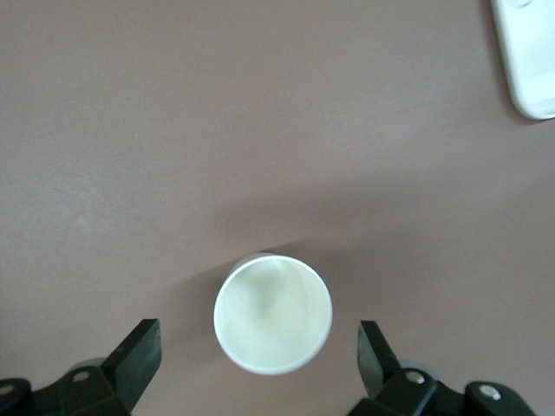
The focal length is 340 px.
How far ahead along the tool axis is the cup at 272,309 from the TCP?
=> 0.124m.
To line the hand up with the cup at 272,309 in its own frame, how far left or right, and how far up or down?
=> 0.004m to the right; 0.034m down.
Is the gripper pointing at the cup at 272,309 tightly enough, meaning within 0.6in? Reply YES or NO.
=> NO.
